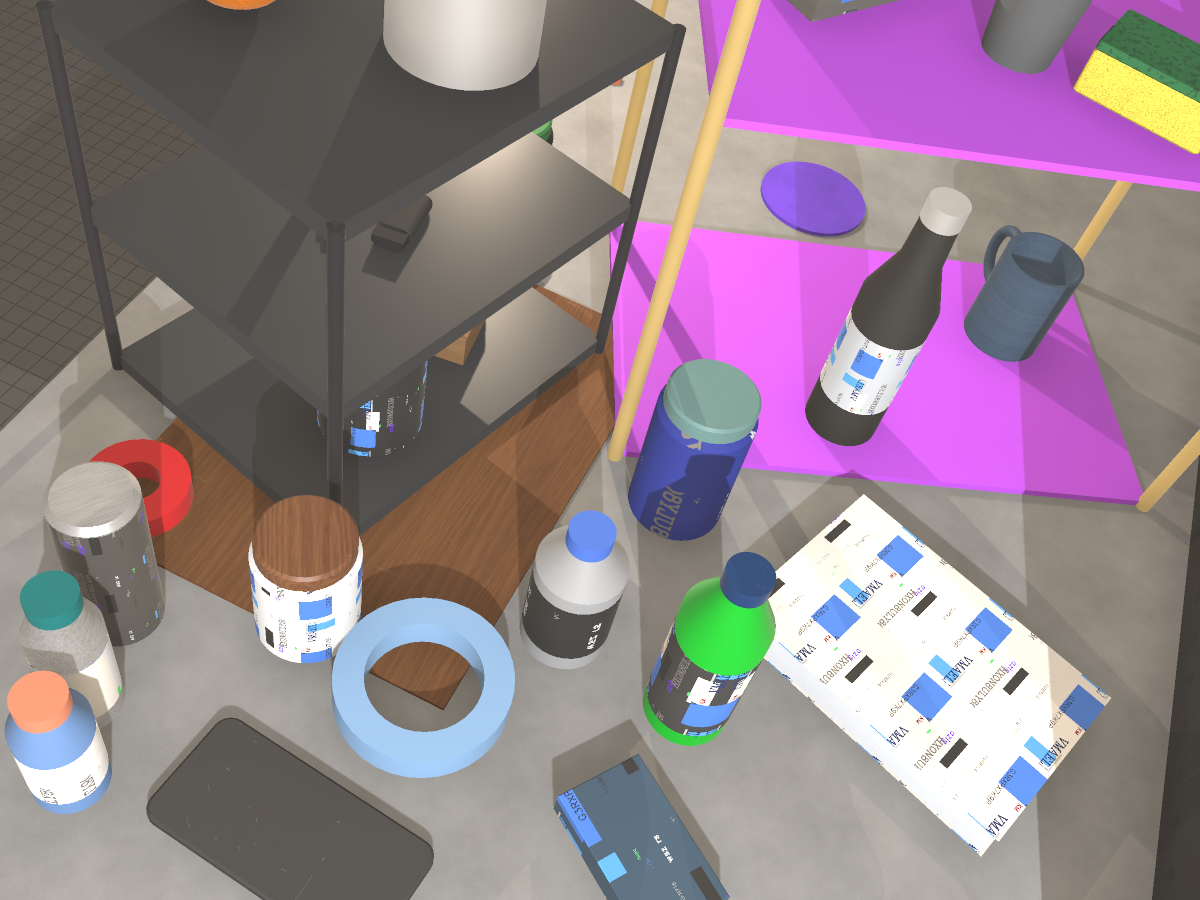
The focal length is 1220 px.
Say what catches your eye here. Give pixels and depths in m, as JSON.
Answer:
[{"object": "bottle", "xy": [71, 641], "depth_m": 0.670}]

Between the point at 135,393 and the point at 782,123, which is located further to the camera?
the point at 135,393

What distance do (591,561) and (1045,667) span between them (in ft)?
1.140

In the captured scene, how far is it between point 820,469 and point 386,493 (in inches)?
13.41

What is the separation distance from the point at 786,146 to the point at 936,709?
0.630 metres

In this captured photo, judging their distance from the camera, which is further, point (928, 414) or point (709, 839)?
point (928, 414)

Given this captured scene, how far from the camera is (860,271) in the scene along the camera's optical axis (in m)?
1.119

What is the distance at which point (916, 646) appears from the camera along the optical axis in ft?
2.791

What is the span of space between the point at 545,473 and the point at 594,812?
0.271 m

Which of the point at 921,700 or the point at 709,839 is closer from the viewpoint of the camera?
the point at 709,839

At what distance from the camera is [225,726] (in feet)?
2.465

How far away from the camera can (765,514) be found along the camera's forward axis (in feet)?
3.068

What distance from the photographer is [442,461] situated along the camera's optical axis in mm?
893

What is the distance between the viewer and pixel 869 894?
0.764 meters

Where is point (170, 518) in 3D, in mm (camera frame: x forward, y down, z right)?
(827, 46, -291)

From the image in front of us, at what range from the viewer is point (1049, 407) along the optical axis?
1.052 metres

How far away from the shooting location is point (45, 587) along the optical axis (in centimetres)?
65.9

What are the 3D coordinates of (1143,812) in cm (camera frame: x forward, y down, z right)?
(83.3, 24.7, 37.1)
